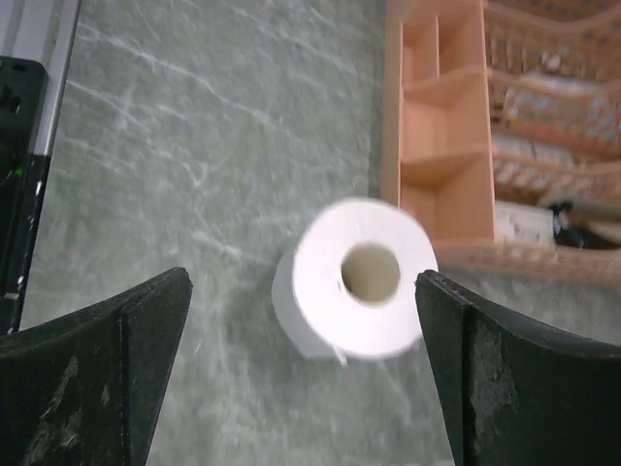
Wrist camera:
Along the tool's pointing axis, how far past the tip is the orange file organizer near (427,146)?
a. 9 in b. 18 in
a.
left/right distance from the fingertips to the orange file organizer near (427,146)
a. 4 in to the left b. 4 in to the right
b.
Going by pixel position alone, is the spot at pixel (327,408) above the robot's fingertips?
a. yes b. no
b.
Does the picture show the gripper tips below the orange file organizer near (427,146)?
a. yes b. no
a.
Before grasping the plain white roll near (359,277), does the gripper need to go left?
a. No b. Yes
a.
